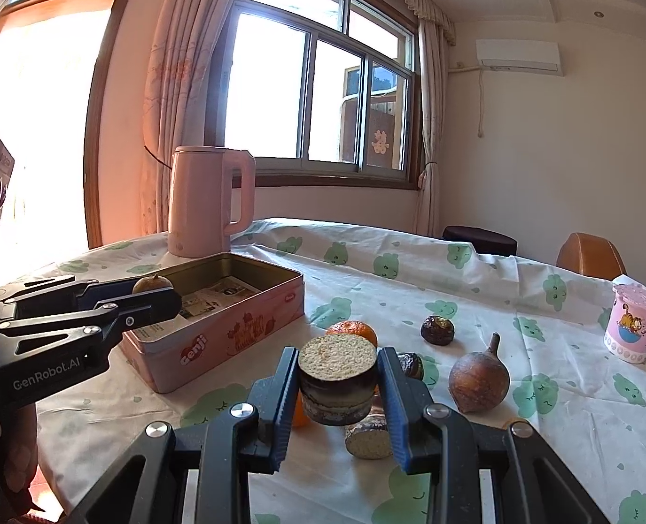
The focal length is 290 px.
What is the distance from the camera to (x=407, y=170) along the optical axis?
7.521ft

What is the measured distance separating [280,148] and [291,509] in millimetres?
1629

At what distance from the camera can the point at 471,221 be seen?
2.31 meters

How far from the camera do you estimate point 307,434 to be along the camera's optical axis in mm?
164

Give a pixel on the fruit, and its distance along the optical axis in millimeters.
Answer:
(151, 283), 151 millimeters

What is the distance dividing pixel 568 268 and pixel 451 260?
1.28 m

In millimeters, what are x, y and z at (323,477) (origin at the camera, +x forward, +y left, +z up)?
(132, 1, -123)

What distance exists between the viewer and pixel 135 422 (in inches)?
5.91

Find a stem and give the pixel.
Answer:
[494,343]

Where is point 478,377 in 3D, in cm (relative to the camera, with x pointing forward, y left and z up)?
(16.9, -10.9, -8.0)

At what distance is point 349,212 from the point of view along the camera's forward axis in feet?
6.13

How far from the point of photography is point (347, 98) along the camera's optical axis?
1.77 meters

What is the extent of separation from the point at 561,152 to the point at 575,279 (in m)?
2.17

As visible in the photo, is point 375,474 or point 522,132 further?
point 522,132

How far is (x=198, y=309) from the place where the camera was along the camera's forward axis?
322 mm

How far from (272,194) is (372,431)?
1423 millimetres

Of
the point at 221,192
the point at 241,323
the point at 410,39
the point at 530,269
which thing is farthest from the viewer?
the point at 410,39

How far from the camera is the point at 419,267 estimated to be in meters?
0.44

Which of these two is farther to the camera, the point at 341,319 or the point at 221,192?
the point at 221,192
